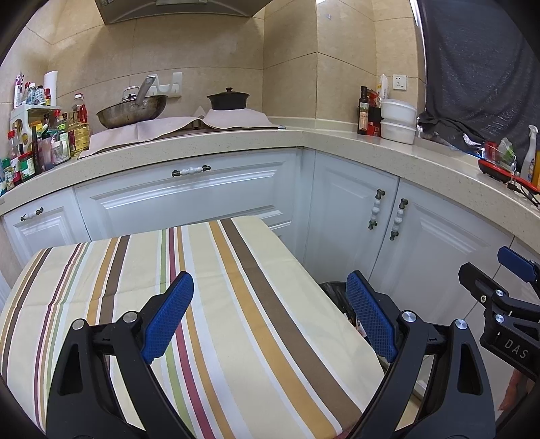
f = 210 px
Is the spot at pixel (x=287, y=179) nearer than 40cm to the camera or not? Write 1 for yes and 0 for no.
0
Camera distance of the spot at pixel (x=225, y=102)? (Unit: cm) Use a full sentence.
The spot at pixel (x=225, y=102) lies at roughly 77.0cm from the camera.
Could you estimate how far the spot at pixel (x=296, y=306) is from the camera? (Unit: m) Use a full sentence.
Looking through the camera, the spot at pixel (x=296, y=306) is about 0.303m away.
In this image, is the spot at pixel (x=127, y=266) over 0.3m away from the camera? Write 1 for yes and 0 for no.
1
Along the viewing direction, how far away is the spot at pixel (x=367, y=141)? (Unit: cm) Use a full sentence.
The z-distance from the camera to the spot at pixel (x=367, y=141) is 49.9cm.
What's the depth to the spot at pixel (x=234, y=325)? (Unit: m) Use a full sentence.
The estimated depth of the spot at pixel (x=234, y=325) from the camera is 0.270m.
